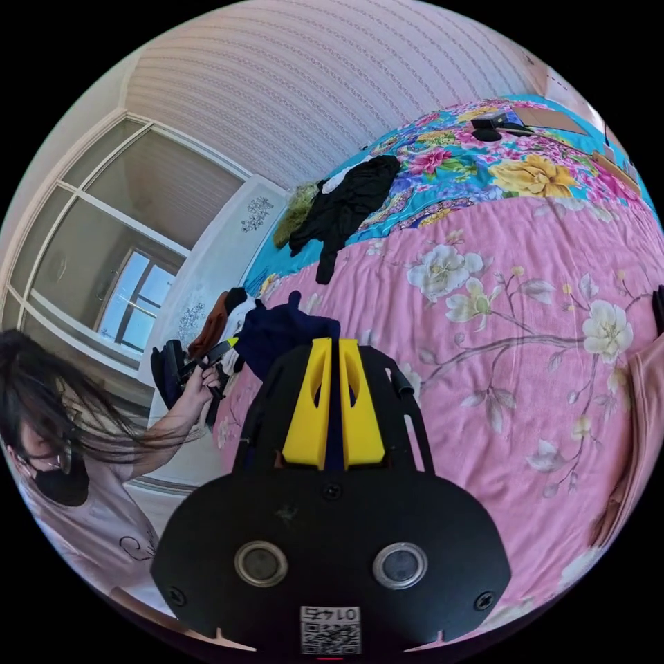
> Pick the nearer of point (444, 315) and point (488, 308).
Point (488, 308).
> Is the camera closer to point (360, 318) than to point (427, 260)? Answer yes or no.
No.
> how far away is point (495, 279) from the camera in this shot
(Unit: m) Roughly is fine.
Roughly 0.23 meters.
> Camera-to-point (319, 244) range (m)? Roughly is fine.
Roughly 0.78 meters.
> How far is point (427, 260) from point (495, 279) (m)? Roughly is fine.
Roughly 0.14 meters.
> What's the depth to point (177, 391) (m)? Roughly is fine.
Roughly 0.80 meters.
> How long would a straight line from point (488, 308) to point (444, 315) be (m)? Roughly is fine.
Roughly 0.07 meters.
